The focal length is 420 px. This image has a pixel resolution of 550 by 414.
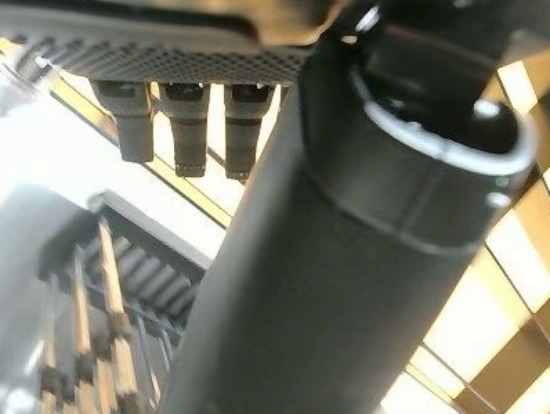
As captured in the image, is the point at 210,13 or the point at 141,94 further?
the point at 141,94

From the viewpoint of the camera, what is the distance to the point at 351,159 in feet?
0.18

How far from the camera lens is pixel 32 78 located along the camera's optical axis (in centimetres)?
30.8

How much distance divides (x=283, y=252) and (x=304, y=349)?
0.02 metres

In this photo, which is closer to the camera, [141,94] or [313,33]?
[313,33]

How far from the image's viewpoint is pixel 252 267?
67 mm

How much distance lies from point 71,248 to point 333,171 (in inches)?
12.63

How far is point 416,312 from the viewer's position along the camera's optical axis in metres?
0.07

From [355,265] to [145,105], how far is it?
0.09 m

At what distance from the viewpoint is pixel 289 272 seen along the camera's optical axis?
64 mm

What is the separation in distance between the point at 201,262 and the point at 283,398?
0.32 meters

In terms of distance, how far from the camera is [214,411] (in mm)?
81

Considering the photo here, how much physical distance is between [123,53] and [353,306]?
0.05 meters

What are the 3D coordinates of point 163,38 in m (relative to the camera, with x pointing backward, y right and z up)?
(-0.061, -0.017, 0.025)

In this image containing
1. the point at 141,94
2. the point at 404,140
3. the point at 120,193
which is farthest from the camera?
the point at 120,193

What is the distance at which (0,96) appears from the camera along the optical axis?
28.6 centimetres

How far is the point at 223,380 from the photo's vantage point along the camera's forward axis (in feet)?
0.25

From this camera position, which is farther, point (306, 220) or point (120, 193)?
point (120, 193)

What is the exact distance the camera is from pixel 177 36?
0.06 meters

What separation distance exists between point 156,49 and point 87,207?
0.941 feet

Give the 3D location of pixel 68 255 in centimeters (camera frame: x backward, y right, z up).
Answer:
(-32.7, -16.6, -3.9)

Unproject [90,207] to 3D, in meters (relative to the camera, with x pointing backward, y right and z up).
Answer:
(-0.322, -0.146, 0.000)

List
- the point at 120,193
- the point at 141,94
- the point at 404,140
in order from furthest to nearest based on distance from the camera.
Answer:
the point at 120,193, the point at 141,94, the point at 404,140
